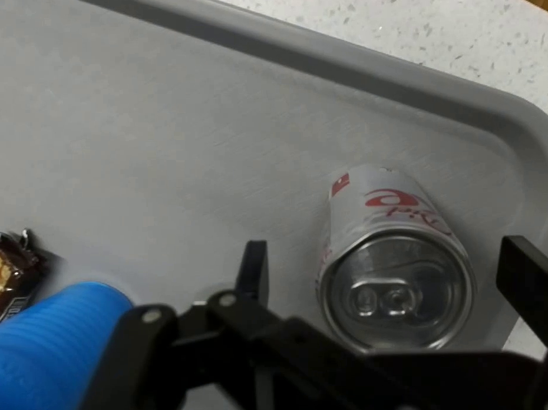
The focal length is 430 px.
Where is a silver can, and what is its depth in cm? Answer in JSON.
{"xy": [394, 283], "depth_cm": 14.7}
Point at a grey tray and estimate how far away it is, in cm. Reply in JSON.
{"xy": [142, 139], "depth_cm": 24.9}
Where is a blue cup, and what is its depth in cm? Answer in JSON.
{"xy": [19, 369], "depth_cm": 18.7}
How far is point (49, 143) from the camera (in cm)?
25.4
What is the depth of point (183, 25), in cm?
22.5
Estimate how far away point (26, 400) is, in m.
0.179
